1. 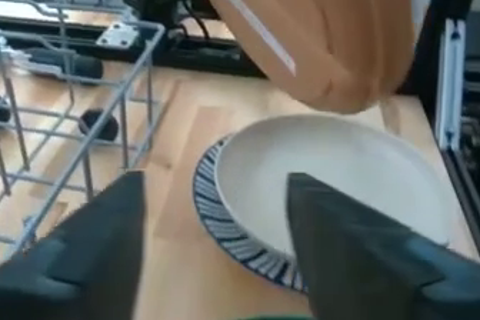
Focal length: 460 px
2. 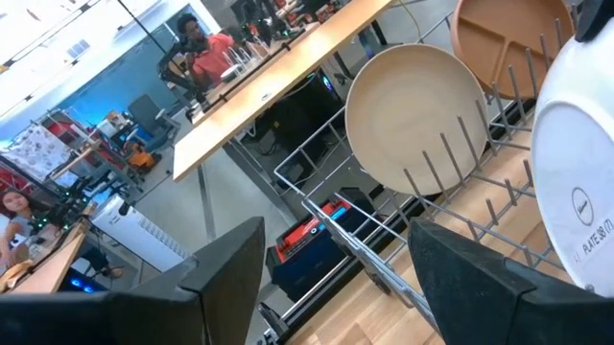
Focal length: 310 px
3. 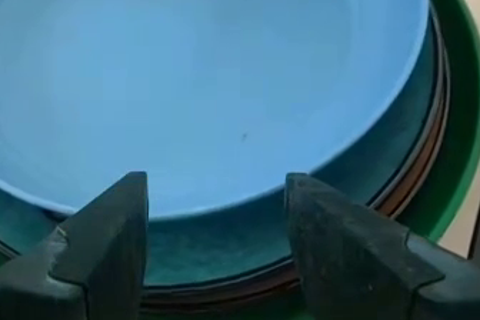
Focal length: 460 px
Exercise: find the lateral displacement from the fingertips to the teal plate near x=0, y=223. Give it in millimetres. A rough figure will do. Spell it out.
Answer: Seventy-two millimetres to the left
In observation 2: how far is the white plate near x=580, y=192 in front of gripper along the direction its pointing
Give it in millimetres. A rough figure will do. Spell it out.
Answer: Seventy-eight millimetres
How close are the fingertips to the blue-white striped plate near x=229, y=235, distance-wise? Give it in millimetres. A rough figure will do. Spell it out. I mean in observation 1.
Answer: Two hundred sixty-four millimetres
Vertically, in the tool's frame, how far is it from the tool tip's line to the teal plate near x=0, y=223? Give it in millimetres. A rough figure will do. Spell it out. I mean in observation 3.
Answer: Thirty-eight millimetres down
